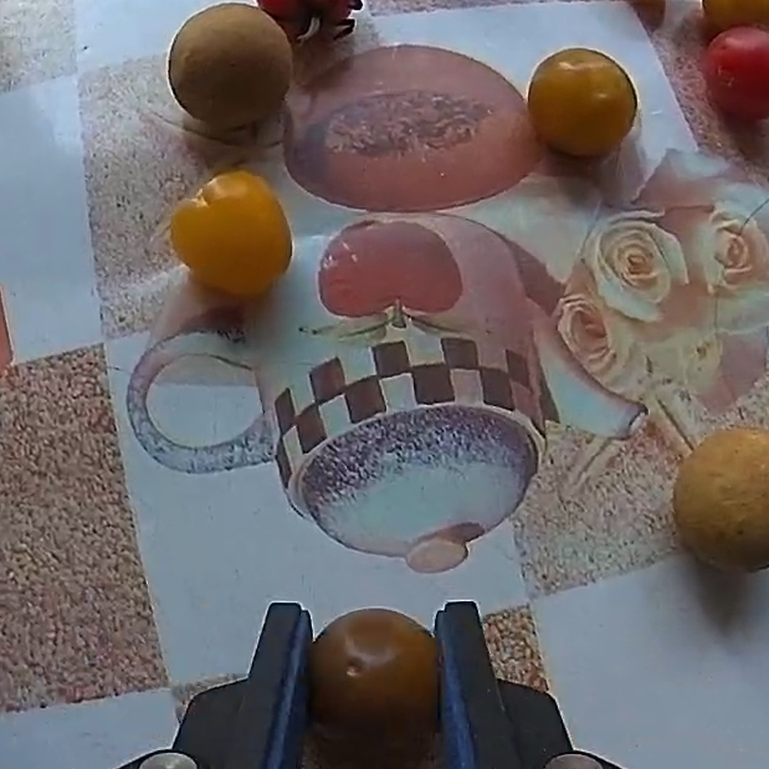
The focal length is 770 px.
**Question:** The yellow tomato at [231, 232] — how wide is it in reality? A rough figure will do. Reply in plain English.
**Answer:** Maybe 0.02 m.

